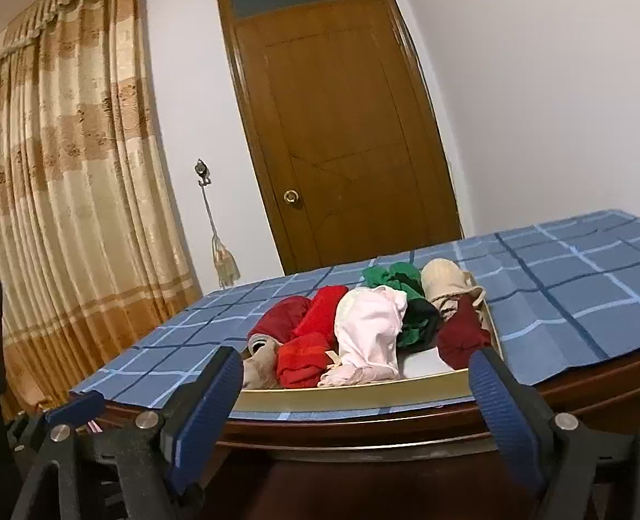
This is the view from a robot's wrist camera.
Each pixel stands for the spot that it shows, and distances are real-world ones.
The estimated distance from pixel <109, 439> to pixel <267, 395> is 268 mm.
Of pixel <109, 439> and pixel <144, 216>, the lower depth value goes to pixel <109, 439>.
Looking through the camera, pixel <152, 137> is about 1389 mm away.
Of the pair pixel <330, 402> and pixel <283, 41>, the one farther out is pixel <283, 41>.
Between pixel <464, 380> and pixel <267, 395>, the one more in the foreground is pixel <464, 380>.
